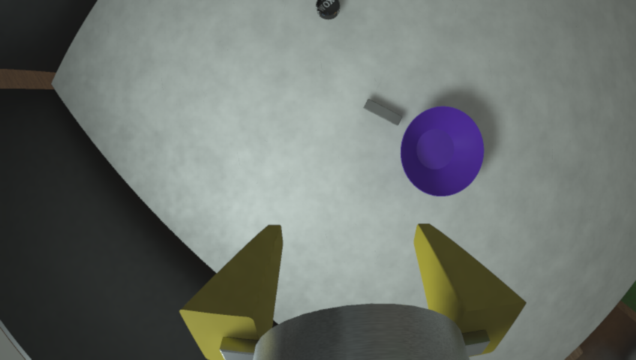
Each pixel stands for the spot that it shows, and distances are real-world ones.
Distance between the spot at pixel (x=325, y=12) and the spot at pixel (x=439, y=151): 11.4 inches
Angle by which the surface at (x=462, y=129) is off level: 50 deg
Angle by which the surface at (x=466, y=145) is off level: 49 deg
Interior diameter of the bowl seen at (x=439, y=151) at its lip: 5.3 inches
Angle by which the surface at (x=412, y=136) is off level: 49 deg
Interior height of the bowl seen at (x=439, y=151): 1.7 inches
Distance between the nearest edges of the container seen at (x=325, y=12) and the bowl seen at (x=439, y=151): 7.9 inches
